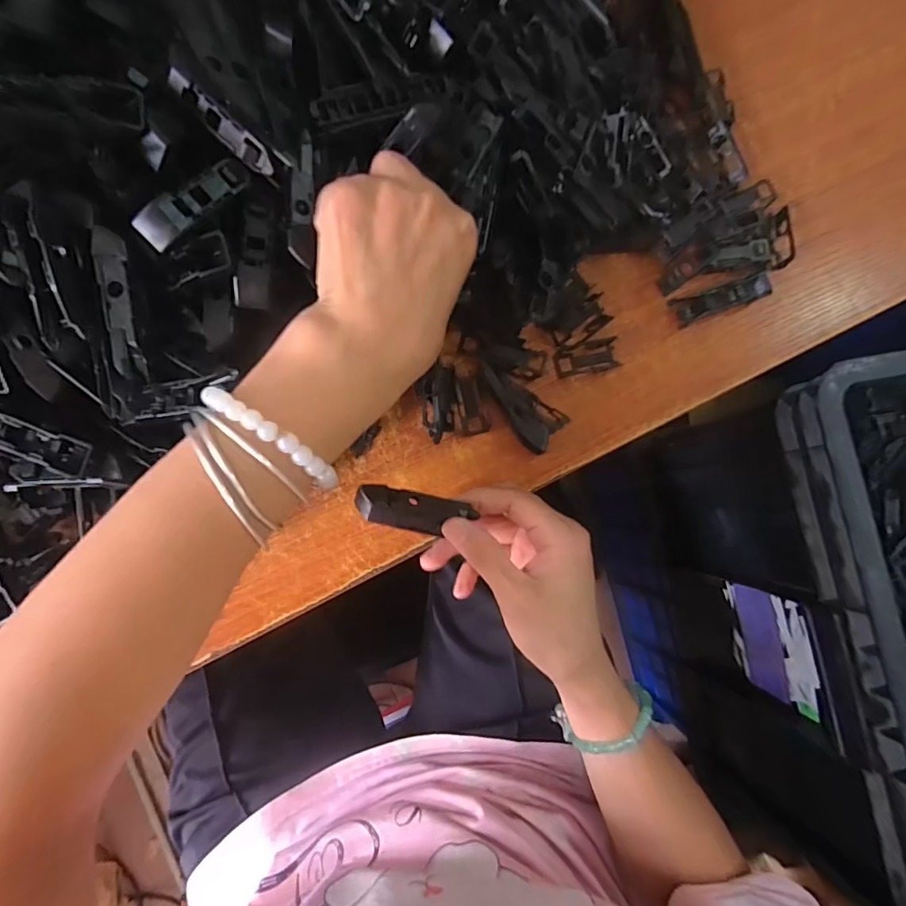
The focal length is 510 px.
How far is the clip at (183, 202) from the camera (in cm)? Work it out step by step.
Edges: (142, 238), (238, 162)
Actual size ≈ 5.6 cm
Apparent size = sqrt((238 - 142)^2 + (238 - 162)^2) = 122 px
Distance from the camera = focal length * actual size / apparent size = 510 * 5.6 / 122 = 23.4 cm
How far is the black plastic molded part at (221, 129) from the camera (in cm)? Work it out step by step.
Edges: (168, 76), (274, 173)
Actual size ≈ 6.7 cm
Apparent size = sqrt((274 - 168)^2 + (173 - 76)^2) = 144 px
Distance from the camera = focal length * actual size / apparent size = 510 * 6.7 / 144 = 23.7 cm
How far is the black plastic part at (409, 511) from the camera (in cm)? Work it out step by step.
Edges: (356, 492), (479, 518)
Actual size ≈ 6.9 cm
Apparent size = sqrt((479 - 356)^2 + (518 - 492)^2) = 126 px
Distance from the camera = focal length * actual size / apparent size = 510 * 6.9 / 126 = 27.9 cm
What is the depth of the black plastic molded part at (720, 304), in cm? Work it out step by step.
Edges: (673, 314), (771, 285)
Actual size ≈ 6.7 cm
Apparent size = sqrt((771 - 673)^2 + (314 - 285)^2) = 102 px
Distance from the camera = focal length * actual size / apparent size = 510 * 6.7 / 102 = 33.5 cm
